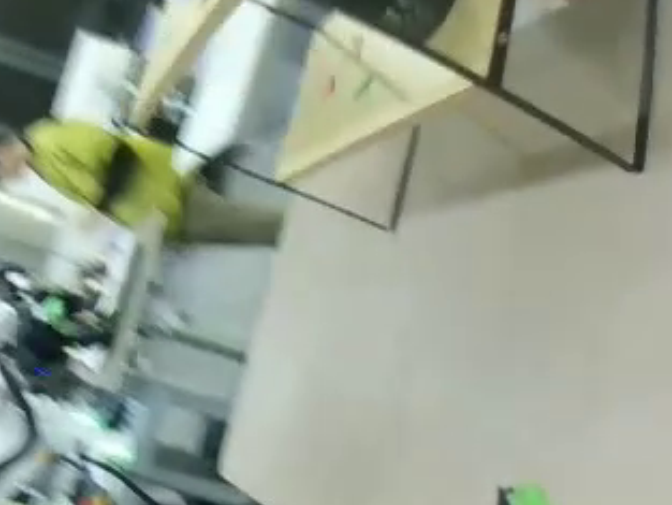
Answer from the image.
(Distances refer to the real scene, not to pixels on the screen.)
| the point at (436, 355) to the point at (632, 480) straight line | 0.30 metres |
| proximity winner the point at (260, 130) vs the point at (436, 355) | the point at (436, 355) |
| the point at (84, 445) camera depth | 2.37 metres |
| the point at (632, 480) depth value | 0.48 metres |
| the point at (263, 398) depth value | 1.14 metres |
